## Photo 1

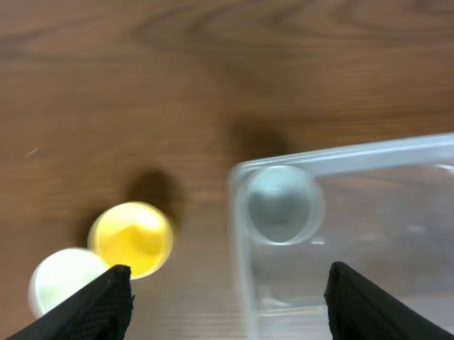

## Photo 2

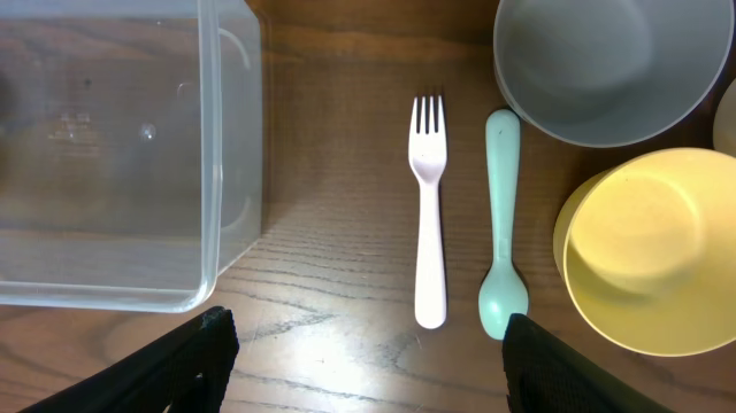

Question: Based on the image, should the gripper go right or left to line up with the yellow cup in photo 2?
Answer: right

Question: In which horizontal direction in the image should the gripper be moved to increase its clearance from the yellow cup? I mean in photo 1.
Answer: right

